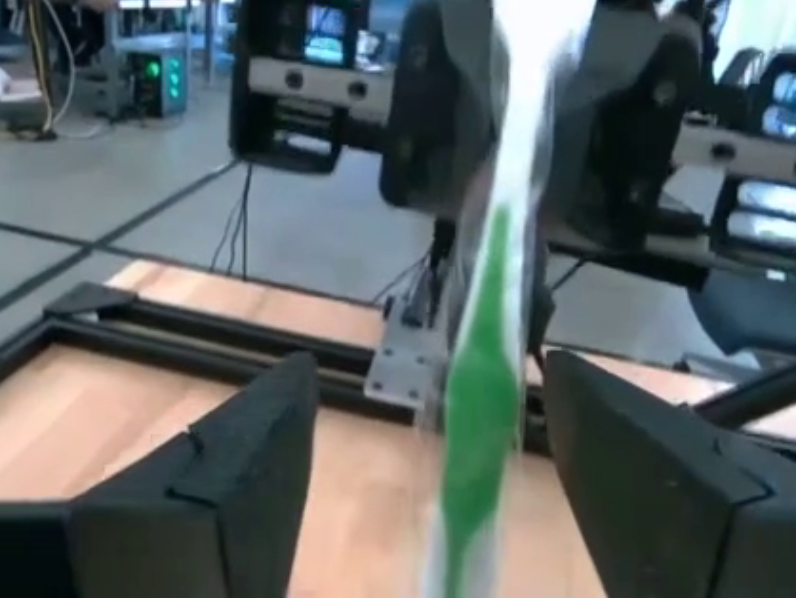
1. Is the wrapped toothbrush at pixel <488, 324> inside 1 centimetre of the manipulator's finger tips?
No
